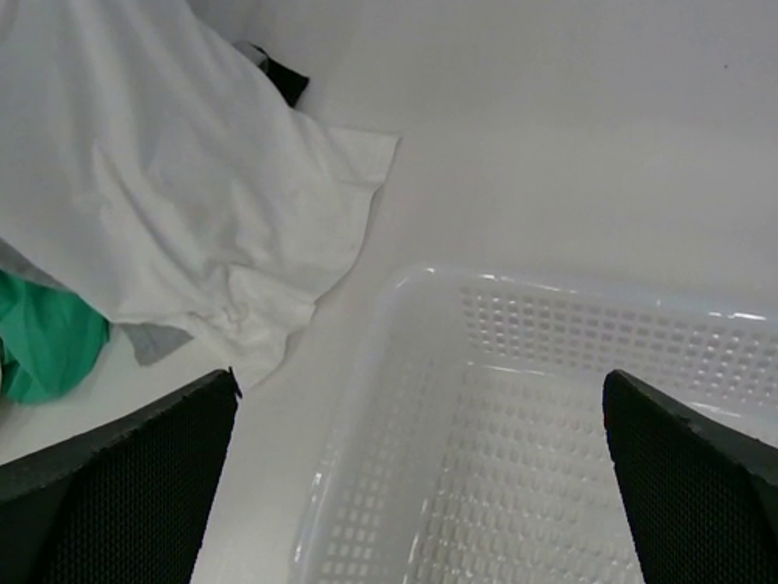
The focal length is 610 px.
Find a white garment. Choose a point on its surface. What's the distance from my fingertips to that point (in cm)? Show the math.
Where the fingertips would meet: pixel (414, 378), depth ≈ 14.9 cm
White garment: pixel (114, 142), depth ≈ 48.4 cm
Ahead = object depth - fingertip depth = 48.4 - 14.9 = 33.5 cm
Right of the fingertips ≈ -24.9 cm
Down from the fingertips ≈ -14.3 cm
Distance = √(ahead² + right² + down²) = √(33.5² + (-24.9)² + (-14.3)²) = 44.1 cm
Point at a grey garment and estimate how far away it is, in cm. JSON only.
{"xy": [152, 340], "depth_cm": 54.5}
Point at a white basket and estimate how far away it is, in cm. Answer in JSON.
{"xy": [466, 538], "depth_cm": 42.7}
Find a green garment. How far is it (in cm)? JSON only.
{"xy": [52, 337], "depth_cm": 51.9}
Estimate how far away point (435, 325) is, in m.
0.427
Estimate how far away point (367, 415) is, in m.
0.381
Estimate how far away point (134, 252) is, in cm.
50.7
